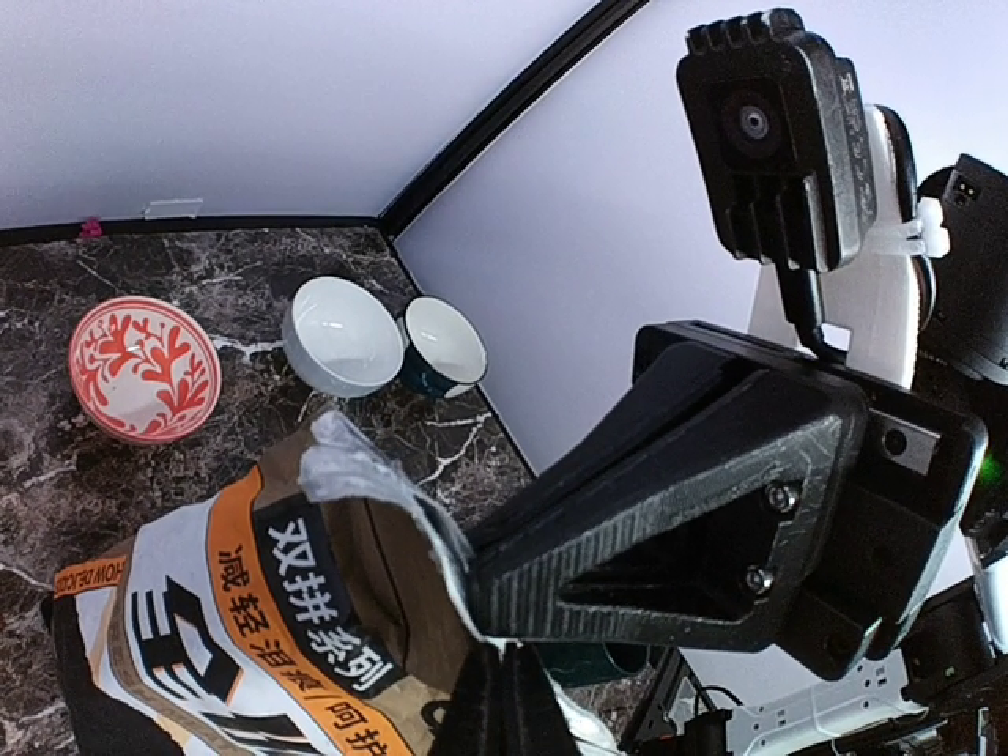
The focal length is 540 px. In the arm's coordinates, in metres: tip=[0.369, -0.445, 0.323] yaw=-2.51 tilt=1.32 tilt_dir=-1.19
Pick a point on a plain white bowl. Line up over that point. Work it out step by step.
Plain white bowl: pixel (340, 334)
Spot straight below the gripper: (365, 699)
Gap right in the image ≈ 0.040 m (measured in the arm's xy plane; from this camera angle, the point appears left of the landing spot)
Gap up in the image ≈ 0.365 m
Image right, in the arm's axes = (cos(yaw), sin(yaw)) = (cos(-2.51), sin(-2.51)) = (-0.807, -0.590)
Image up, in the arm's axes = (-sin(yaw), cos(yaw)) = (0.590, -0.807)
Move = gap right · image right + gap up · image up = 0.040 · (-0.807, -0.590) + 0.365 · (0.590, -0.807) = (0.183, -0.318) m
New position = tip + move = (0.369, -0.445) + (0.183, -0.318) = (0.552, -0.763) m
Length of the move = √(0.183² + (-0.318)²) = 0.367 m
Lined up before moving (within 0.02 m)? 0.367 ≥ 0.02, so no
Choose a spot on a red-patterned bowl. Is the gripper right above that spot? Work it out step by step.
Red-patterned bowl: pixel (145, 366)
Spot straight below the gripper: (365, 699)
Gap right in the image ≈ -0.103 m
Gap up in the image ≈ 0.232 m
Image right, in the arm's axes = (cos(yaw), sin(yaw)) = (cos(-2.51), sin(-2.51)) = (-0.807, -0.590)
Image up, in the arm's axes = (-sin(yaw), cos(yaw)) = (0.590, -0.807)
Move = gap right · image right + gap up · image up = -0.103 · (-0.807, -0.590) + 0.232 · (0.590, -0.807) = (0.220, -0.126) m
New position = tip + move = (0.369, -0.445) + (0.220, -0.126) = (0.589, -0.571) m
Length of the move = √(0.220² + (-0.126)²) = 0.254 m
Lined up (within 0.02 m)? 0.254 ≥ 0.02, so no
